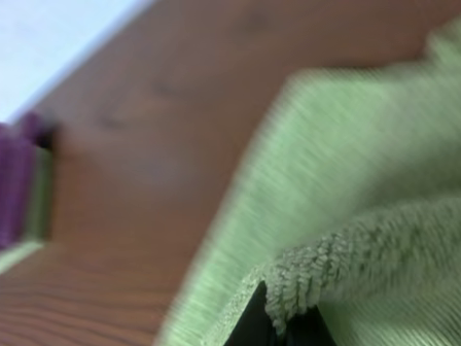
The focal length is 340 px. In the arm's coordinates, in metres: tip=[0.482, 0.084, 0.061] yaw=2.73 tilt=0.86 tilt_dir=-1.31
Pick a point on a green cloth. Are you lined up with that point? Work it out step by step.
Green cloth: pixel (404, 165)
Where the gripper would land if it went straight down: (354, 291)
Gap right in the image ≈ 0.020 m
Gap up in the image ≈ 0.052 m
Image right, in the arm's axes = (cos(yaw), sin(yaw)) = (cos(2.73), sin(2.73)) = (-0.916, 0.400)
Image up, in the arm's axes = (-sin(yaw), cos(yaw)) = (-0.400, -0.916)
Move = gap right · image right + gap up · image up = 0.020 · (-0.916, 0.400) + 0.052 · (-0.400, -0.916) = (-0.039, -0.040) m
Target = tip + move = (0.482, 0.084) + (-0.039, -0.040) = (0.443, 0.044) m
Distance to move = √((-0.039)² + (-0.040)²) = 0.056 m
Lined up (within 0.02 m)? 0.056 ≥ 0.02, so no
